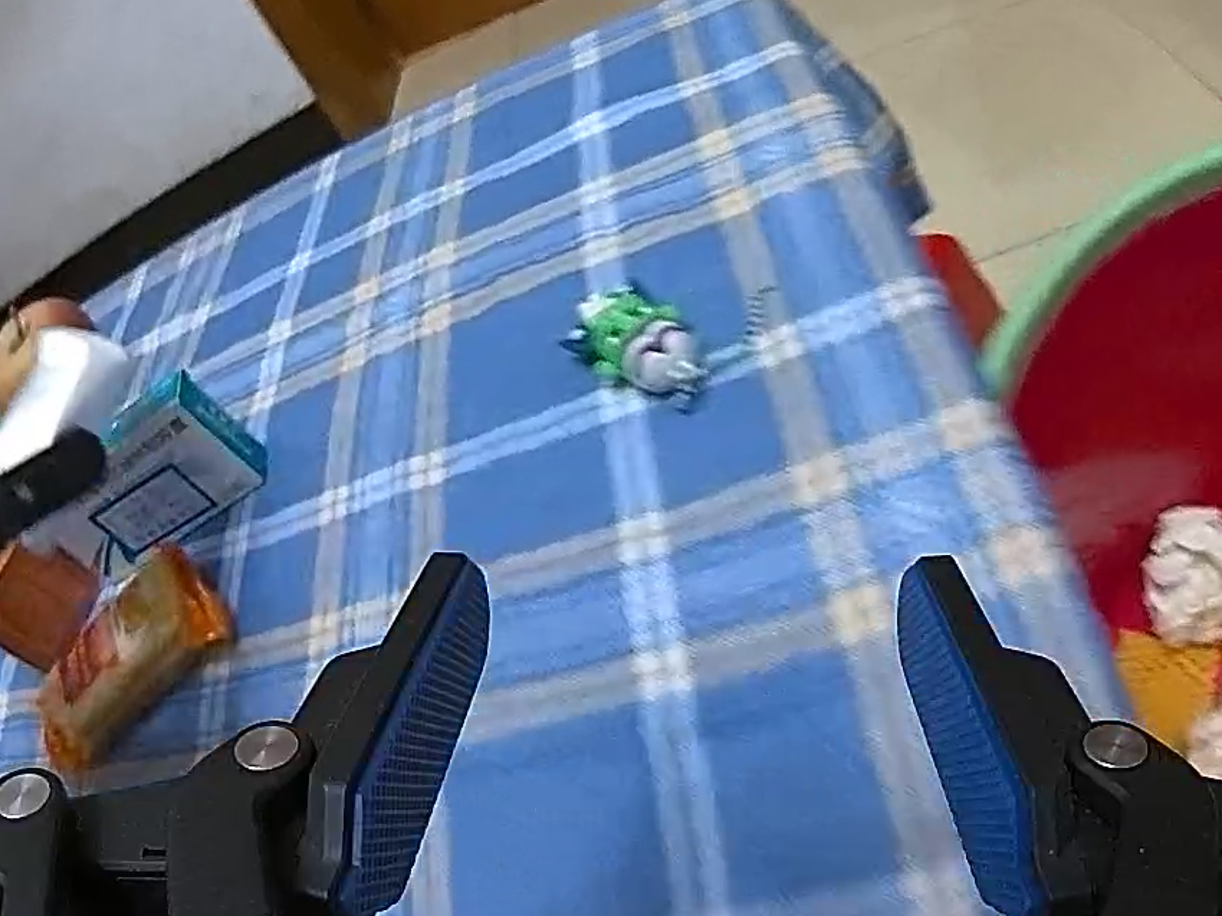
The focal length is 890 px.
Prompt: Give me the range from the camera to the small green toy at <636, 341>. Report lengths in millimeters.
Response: I'd estimate 246 millimeters.

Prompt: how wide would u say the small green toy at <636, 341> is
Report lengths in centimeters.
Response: 2.6 centimeters or so.

